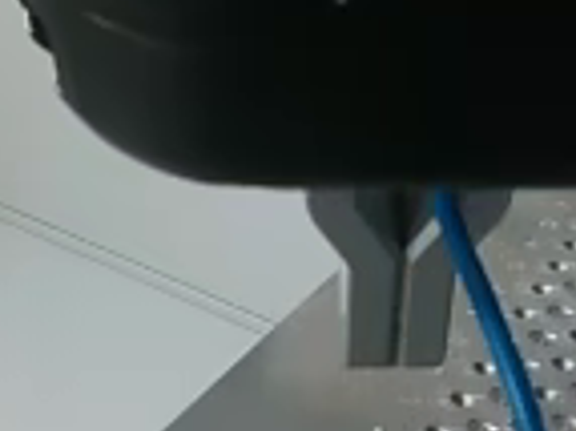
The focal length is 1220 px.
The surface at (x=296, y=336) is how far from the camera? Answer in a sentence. I'd estimate 377 millimeters.
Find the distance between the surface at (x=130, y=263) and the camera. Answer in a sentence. The depth is 1590 millimeters.
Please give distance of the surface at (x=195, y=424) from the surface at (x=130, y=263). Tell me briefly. 1270 millimeters
